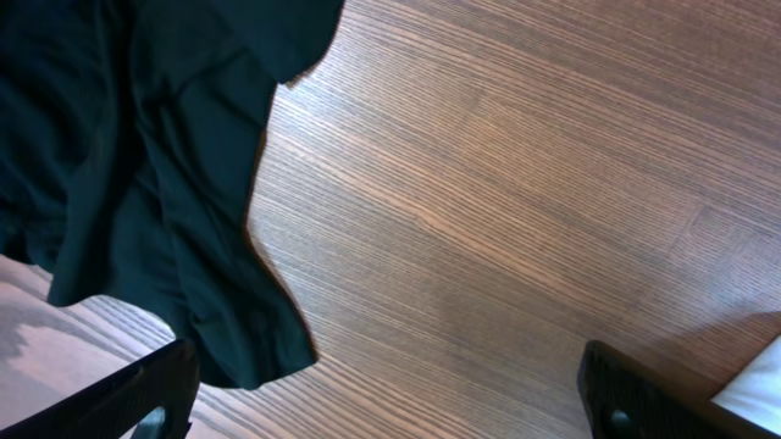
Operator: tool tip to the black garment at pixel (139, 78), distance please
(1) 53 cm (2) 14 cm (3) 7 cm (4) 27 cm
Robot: 4
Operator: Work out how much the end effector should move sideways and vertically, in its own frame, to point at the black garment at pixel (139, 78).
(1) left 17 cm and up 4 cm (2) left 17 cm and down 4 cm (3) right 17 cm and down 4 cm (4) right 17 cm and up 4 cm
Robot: 1
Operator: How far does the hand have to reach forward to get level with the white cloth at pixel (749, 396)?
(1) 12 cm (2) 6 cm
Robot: 1
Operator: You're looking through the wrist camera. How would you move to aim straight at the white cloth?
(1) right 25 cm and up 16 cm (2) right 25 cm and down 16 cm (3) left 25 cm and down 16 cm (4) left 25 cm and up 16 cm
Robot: 2
